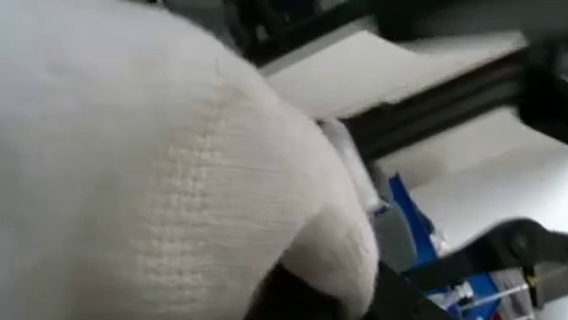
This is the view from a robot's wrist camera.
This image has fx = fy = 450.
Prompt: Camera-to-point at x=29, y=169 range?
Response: I'd say 6.3 centimetres.

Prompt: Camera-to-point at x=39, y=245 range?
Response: I'd say 6.3 centimetres.

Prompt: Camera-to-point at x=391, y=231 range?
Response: I'd say 157.8 centimetres.

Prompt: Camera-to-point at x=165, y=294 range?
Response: I'd say 6.5 centimetres.

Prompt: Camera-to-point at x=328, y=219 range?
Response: I'd say 7.6 centimetres.

